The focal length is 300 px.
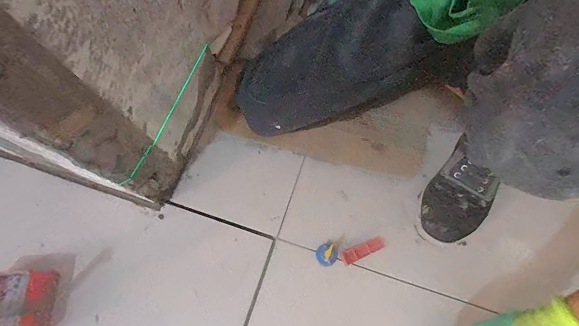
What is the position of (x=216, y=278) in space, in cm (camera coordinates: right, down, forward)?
(-11.6, 18.2, 47.7)

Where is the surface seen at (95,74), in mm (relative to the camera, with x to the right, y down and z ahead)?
(-200, -92, 311)

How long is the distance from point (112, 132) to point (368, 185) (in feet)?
1.29

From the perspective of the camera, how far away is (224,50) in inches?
23.18

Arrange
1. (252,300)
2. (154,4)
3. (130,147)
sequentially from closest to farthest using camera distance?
(154,4)
(130,147)
(252,300)

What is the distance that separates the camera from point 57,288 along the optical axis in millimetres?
457

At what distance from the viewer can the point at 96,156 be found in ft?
1.19

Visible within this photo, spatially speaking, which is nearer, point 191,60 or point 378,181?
point 191,60

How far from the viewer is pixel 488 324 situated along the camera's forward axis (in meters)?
0.38

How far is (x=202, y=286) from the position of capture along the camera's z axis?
18.70 inches

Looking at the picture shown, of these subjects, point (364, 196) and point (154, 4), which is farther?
point (364, 196)

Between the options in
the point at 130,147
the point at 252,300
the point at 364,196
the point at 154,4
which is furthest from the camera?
the point at 364,196

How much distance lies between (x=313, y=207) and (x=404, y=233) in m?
0.15

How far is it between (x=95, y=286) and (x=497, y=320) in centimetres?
57.1

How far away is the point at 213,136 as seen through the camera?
1.838ft

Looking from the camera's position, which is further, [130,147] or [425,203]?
[425,203]

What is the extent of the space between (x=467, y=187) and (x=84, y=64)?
51.8cm

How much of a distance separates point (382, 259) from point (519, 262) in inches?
8.32

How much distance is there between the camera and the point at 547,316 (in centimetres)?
34.0

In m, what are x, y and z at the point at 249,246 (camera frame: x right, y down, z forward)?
(-0.066, 0.136, 0.493)

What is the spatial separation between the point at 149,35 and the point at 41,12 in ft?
0.44

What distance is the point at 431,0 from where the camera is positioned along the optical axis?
36.8 centimetres

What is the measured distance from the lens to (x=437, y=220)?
46.5cm
